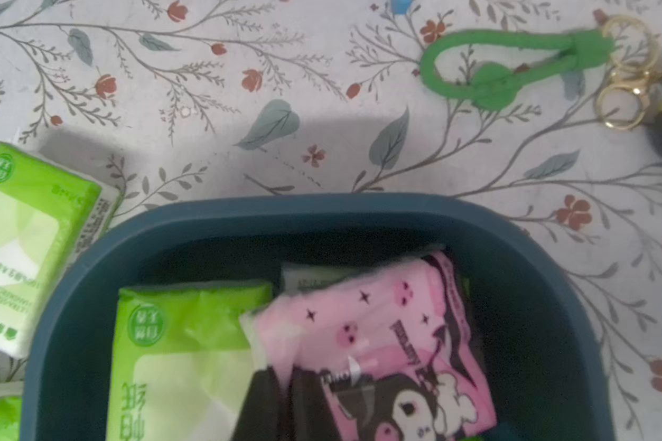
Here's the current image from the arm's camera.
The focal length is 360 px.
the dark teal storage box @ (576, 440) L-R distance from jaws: 3in to the right.
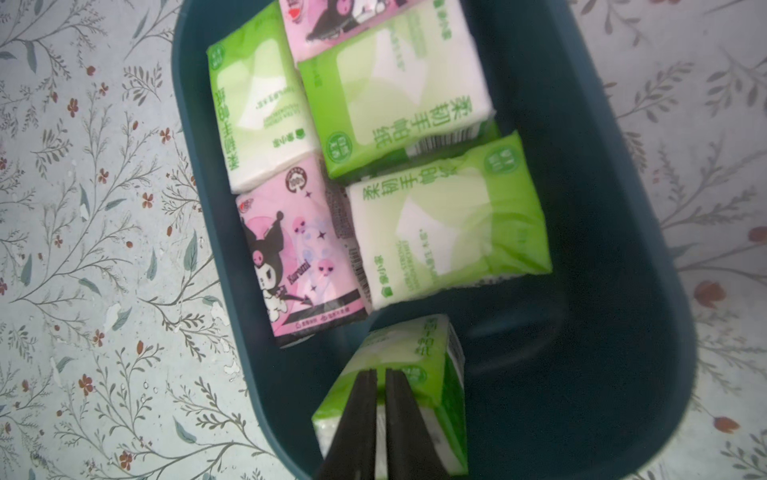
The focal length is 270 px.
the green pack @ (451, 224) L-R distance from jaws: 1in to the right.
